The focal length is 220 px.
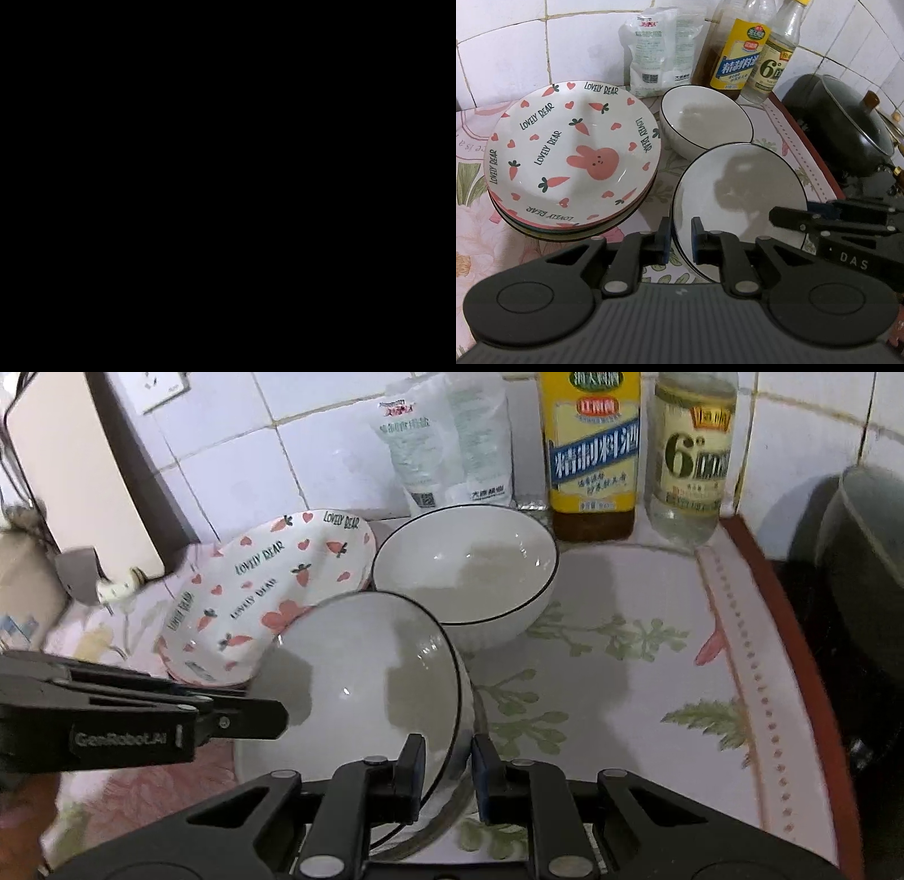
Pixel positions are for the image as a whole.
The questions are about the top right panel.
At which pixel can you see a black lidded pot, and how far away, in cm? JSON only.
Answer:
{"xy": [848, 130], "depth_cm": 32.8}

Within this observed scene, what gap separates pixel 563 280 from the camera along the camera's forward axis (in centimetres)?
5.9

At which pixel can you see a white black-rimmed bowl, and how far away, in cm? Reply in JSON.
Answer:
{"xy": [740, 195], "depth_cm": 19.0}

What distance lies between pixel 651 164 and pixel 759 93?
29.5cm

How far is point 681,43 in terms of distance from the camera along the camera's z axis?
0.928ft

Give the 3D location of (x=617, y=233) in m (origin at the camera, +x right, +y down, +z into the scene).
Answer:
(-0.063, 0.053, 0.220)

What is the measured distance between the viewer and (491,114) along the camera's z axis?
9.57 inches

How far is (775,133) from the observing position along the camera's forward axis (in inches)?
14.99

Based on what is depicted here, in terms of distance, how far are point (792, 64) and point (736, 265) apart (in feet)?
1.732

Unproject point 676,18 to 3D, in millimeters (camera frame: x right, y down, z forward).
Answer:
(-5, -227, 252)

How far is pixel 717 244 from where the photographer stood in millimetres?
95

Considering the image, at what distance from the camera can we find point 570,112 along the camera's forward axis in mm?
255

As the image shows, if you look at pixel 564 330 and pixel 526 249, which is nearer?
pixel 564 330

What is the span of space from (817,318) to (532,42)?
379mm

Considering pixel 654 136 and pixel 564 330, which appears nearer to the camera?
pixel 564 330

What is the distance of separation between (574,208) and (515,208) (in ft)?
0.192

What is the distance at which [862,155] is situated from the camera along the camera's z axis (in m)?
0.329

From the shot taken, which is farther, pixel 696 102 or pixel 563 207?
pixel 696 102

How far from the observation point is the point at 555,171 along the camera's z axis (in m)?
0.211

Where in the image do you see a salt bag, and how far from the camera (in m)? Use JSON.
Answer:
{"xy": [660, 49], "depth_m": 0.272}
